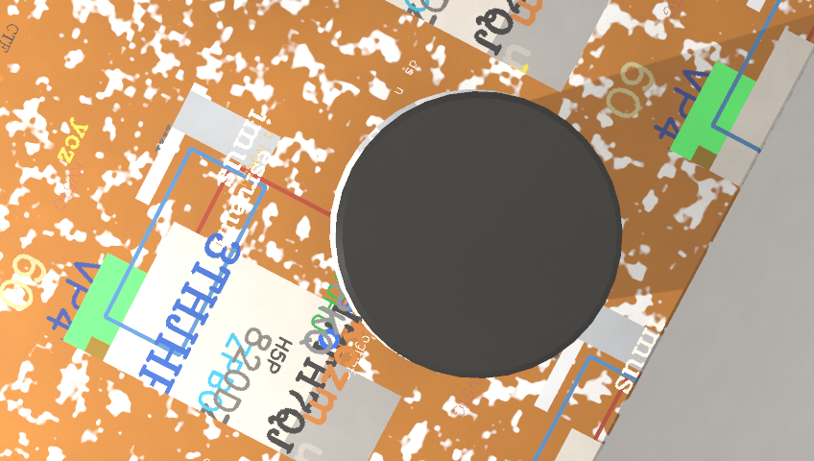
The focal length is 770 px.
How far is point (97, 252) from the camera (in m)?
0.331
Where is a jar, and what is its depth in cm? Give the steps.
Location: (476, 233)
Opposite edges: (419, 365), (532, 102)
Size in the image = sqrt((532 - 419)^2 + (365 - 102)^2) = 286 px
True size: about 7.5 cm
Distance from the camera = focal length * true size / size in the image = 770 * 7.5 / 286 = 20.2 cm
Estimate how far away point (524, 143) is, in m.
0.200
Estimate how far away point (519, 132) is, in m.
0.200
